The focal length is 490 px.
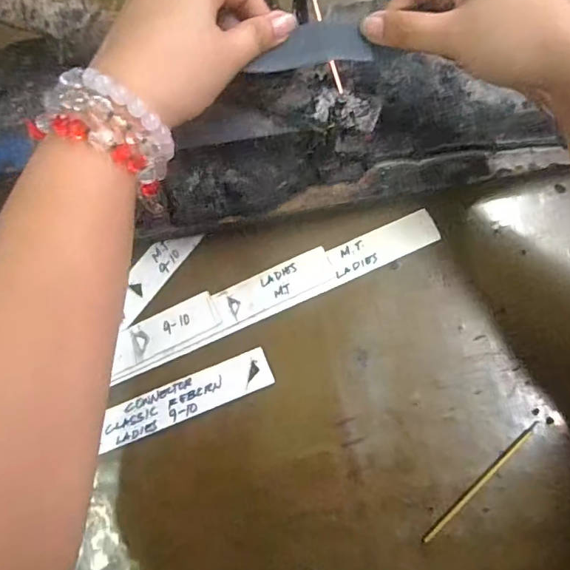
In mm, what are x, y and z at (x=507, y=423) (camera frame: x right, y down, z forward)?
(145, 90, 318)

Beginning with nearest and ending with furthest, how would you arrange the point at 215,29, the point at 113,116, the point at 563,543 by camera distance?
the point at 113,116
the point at 215,29
the point at 563,543

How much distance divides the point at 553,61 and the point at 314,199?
15.0cm

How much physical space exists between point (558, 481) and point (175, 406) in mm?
249

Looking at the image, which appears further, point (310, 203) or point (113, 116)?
point (310, 203)

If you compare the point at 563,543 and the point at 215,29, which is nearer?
the point at 215,29

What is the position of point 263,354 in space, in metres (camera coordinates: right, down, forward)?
(-0.015, 0.047, 0.331)

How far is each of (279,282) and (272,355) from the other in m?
0.051

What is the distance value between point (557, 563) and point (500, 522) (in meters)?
0.037

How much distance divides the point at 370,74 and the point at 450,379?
8.60 inches

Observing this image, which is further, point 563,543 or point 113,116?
point 563,543

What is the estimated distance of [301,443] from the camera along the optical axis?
32.2cm

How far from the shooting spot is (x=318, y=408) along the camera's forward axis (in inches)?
12.80

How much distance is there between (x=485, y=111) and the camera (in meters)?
0.332

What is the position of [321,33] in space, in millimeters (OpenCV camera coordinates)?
(21, -144, 276)

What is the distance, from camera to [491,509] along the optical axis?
30.7 cm

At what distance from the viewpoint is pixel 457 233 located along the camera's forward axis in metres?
0.340

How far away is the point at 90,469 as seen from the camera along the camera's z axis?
8.23 inches

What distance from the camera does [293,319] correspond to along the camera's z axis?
0.333m

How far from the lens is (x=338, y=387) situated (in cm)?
32.7

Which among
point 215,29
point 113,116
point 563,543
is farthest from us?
point 563,543

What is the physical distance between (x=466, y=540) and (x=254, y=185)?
0.262 metres

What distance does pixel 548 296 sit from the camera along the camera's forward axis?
1.101 ft
